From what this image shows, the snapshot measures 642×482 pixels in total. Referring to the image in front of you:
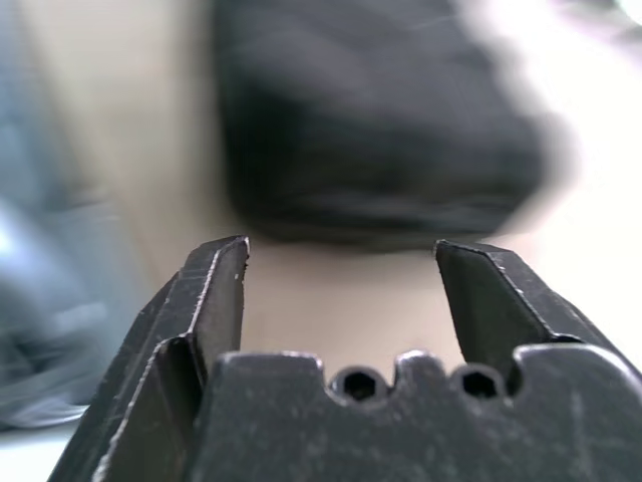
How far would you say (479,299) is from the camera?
0.265ft

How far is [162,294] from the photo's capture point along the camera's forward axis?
0.226 feet

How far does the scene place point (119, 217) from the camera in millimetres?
155

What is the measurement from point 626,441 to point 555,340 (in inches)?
0.59

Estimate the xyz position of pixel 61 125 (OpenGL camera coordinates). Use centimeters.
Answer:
(-11.0, 4.9, -17.0)

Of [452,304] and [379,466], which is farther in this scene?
[452,304]

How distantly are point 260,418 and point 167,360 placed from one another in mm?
18

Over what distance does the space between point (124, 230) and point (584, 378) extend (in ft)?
0.49

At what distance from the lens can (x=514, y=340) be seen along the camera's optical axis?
68mm

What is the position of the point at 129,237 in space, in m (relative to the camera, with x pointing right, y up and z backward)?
(-0.071, 0.001, -0.151)

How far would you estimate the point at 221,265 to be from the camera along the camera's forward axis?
7.8 centimetres

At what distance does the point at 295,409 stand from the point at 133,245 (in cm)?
12.0

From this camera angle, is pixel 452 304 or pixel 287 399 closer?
pixel 287 399

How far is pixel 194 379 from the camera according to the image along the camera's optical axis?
2.48 inches

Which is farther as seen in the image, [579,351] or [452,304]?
[452,304]

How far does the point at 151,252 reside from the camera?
5.86 inches

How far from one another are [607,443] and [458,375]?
0.72 inches

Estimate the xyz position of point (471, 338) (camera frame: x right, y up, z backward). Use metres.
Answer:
(0.033, -0.022, -0.086)

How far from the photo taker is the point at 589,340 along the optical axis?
6.0 cm

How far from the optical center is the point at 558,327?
0.200ft
